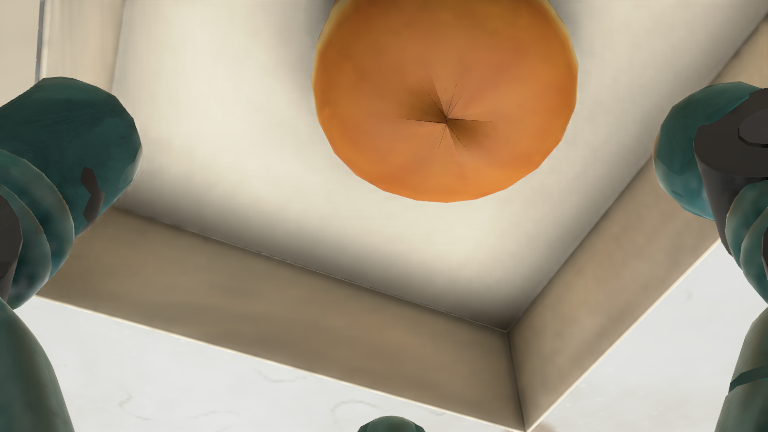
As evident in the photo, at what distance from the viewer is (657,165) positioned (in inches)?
4.04

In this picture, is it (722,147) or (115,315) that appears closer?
(722,147)

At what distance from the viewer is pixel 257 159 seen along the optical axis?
0.246m

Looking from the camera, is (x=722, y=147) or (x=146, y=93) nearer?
(x=722, y=147)

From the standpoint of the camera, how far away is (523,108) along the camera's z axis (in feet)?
0.607

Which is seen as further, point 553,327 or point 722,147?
point 553,327

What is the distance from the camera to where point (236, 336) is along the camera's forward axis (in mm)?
237

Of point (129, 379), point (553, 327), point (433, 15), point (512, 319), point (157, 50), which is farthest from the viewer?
point (129, 379)

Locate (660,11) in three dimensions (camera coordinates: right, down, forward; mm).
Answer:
(96, -71, 205)

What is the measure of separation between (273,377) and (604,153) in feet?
0.702

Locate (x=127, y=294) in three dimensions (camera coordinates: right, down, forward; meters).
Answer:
(-0.100, 0.031, 0.231)

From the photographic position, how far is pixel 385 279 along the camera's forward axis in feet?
0.936

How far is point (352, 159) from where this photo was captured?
200 millimetres

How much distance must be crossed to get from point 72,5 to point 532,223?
191 mm

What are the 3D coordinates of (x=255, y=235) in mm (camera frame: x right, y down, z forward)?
(-59, 9, 271)

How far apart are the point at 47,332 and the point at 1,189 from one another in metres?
0.283

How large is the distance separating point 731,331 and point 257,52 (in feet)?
0.879

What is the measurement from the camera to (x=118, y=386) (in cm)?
34.5

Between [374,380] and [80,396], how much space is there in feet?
0.682

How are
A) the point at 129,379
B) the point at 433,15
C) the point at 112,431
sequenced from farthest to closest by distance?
the point at 112,431 > the point at 129,379 > the point at 433,15

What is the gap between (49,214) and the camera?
0.266 feet

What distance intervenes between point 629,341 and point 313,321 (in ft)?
0.552

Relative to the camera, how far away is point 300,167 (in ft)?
0.813
